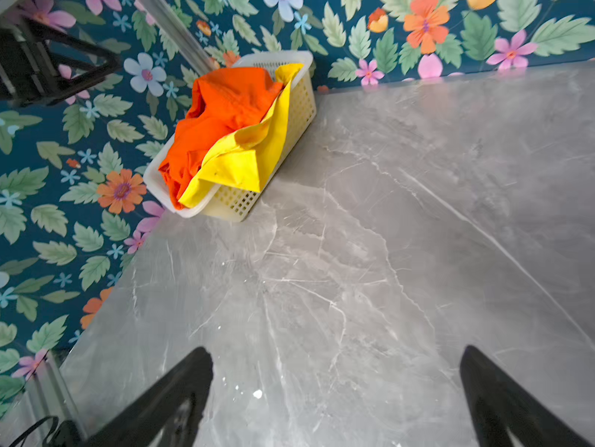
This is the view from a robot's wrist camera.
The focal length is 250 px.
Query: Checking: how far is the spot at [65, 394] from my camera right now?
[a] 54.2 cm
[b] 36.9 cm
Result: a
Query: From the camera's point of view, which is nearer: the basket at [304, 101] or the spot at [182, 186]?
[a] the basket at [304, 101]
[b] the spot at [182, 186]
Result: b
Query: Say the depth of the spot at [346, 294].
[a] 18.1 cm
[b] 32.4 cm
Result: b
